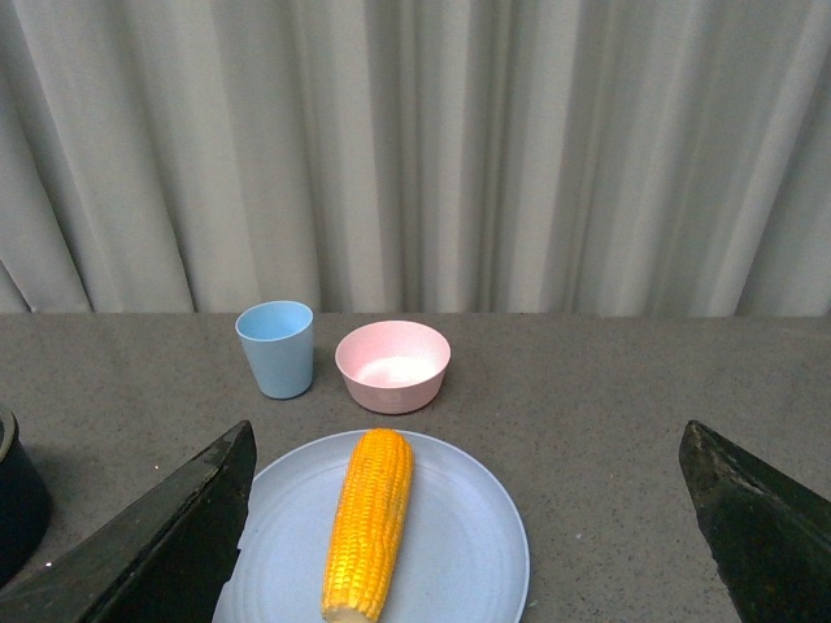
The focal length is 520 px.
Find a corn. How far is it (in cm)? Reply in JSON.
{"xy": [370, 521], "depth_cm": 35.7}
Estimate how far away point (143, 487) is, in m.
0.448
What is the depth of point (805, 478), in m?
0.448
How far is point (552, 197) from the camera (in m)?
0.626
